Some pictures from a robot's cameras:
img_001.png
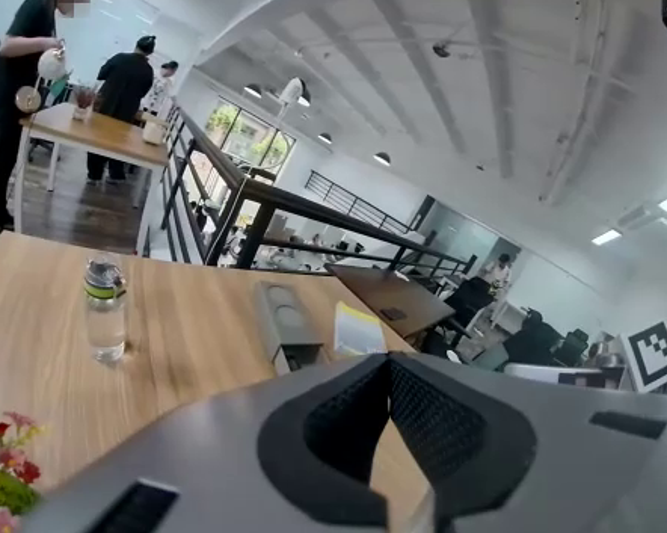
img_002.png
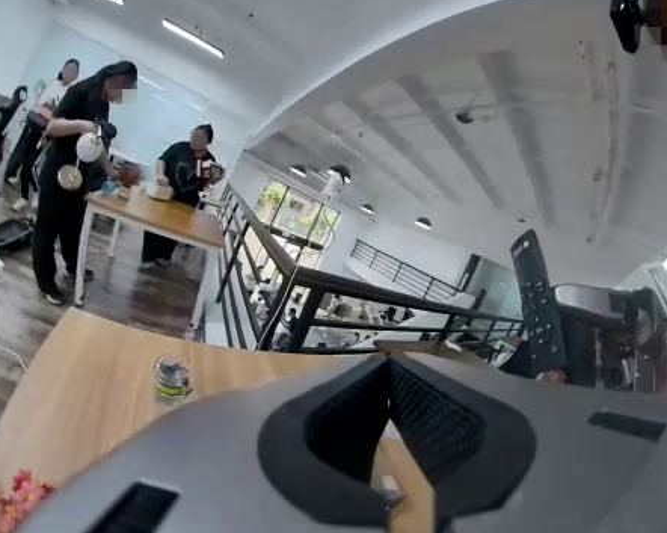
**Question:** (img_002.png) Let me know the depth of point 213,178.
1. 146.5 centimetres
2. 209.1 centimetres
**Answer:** 2

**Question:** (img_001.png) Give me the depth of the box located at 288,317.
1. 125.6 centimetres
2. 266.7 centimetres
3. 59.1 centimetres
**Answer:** 3

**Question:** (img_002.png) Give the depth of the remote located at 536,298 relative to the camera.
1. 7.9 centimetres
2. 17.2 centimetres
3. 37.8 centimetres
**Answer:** 2

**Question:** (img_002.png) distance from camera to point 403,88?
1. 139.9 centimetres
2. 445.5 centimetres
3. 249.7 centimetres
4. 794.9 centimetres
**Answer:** 3

